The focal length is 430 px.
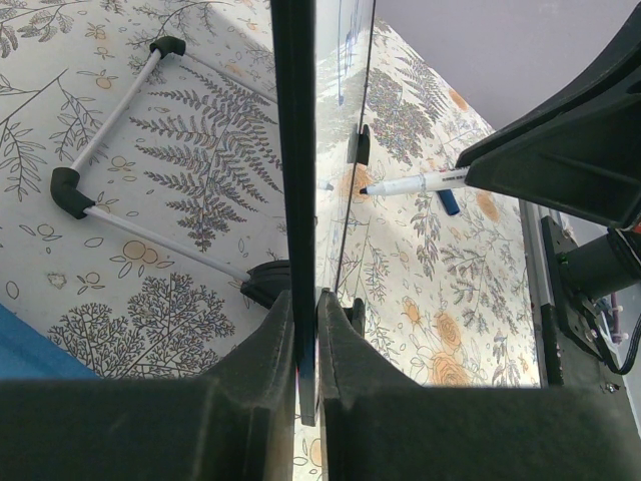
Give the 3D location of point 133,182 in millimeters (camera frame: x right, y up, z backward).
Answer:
(-99, 30, -226)

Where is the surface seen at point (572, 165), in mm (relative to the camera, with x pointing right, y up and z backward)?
(123, 36, -211)

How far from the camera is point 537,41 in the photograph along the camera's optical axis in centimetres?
64.8

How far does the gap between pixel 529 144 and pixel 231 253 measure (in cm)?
16.3

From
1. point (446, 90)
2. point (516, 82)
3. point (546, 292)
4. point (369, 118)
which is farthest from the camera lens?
point (516, 82)

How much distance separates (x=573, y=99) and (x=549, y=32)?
1.726 ft

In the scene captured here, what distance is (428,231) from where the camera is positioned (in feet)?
1.277

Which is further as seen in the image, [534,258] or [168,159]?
[534,258]

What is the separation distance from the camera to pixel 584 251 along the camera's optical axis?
1.640 ft

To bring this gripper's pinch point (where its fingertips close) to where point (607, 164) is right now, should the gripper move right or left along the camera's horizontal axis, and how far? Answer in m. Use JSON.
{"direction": "right", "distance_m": 0.143}

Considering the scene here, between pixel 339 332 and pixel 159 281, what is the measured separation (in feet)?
0.436

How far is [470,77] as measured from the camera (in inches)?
27.68

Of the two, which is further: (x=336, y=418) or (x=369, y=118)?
(x=369, y=118)

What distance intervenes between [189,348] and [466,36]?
2.164 feet

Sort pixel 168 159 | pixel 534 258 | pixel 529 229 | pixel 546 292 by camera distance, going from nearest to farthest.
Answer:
pixel 168 159 → pixel 546 292 → pixel 534 258 → pixel 529 229

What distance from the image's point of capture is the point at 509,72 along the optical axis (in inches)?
26.95

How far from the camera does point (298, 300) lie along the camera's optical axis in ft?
0.363

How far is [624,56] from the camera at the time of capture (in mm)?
210

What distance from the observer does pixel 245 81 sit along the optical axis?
337 mm

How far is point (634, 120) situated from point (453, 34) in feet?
1.785

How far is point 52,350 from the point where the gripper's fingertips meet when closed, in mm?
94

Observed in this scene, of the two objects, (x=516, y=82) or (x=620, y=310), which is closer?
(x=620, y=310)

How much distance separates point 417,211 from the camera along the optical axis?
0.396 metres

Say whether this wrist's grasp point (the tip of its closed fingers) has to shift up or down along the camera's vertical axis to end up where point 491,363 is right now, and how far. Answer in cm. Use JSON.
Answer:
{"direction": "down", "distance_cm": 7.7}

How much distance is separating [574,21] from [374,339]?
24.02 inches

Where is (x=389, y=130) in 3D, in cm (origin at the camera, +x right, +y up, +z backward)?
(7.1, 11.4, -45.0)

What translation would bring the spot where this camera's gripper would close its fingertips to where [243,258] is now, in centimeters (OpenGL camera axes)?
(-4.0, 1.0, -9.7)
